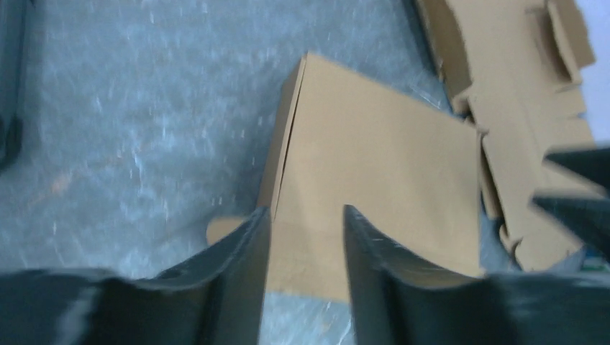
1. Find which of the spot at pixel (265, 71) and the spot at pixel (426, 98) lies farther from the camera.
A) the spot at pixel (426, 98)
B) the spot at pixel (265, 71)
A)
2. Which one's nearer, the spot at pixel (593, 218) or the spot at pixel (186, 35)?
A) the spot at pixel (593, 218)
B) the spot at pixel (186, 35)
A)
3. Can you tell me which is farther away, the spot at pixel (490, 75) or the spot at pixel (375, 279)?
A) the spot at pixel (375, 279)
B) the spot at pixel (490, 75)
B)
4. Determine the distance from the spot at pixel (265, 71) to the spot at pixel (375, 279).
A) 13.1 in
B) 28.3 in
A)
